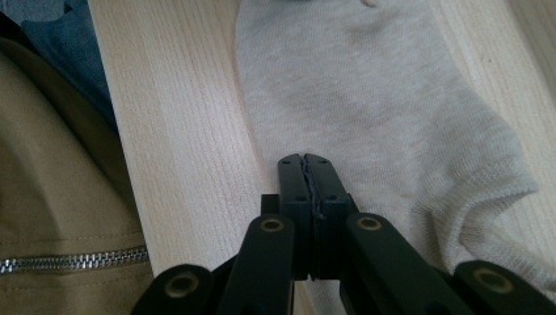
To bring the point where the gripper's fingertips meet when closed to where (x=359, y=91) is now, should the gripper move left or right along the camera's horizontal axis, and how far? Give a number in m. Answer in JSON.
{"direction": "right", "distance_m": 0.024}

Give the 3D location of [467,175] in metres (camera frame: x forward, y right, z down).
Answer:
(0.106, 0.071, 0.007)

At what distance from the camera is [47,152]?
0.142 m

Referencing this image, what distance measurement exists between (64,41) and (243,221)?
21.0 cm

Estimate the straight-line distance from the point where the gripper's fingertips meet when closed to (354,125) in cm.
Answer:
2.9

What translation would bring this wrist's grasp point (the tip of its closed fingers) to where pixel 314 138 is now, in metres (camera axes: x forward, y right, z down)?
(0.003, 0.006, -0.014)

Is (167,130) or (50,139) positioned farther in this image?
(50,139)

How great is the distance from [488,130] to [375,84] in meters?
0.045

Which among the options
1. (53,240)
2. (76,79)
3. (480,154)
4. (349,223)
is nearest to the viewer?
(349,223)

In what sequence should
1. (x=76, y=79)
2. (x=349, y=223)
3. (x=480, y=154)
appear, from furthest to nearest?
(x=76, y=79), (x=480, y=154), (x=349, y=223)

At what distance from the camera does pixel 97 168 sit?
0.154 metres

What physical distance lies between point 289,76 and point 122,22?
84 mm

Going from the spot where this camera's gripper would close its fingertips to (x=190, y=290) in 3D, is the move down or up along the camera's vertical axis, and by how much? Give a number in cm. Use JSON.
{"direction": "down", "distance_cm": 1.7}

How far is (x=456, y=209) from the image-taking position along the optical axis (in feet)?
0.340

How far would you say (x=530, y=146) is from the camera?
0.105 meters

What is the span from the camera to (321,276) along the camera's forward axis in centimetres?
6.7

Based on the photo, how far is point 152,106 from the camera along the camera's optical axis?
12.6 cm

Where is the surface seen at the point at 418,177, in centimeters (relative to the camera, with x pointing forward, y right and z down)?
(10.9, 5.4, 0.8)

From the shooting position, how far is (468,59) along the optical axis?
111 millimetres

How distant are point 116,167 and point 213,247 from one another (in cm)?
8.6

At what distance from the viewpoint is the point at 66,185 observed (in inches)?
5.59

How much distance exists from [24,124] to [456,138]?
0.652 ft

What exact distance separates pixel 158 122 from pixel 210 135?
0.025m

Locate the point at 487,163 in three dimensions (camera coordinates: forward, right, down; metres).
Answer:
(0.104, 0.077, 0.002)

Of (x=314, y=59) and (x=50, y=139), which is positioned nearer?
(x=314, y=59)

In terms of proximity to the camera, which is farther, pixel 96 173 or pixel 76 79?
pixel 76 79

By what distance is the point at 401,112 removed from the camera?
0.112 metres
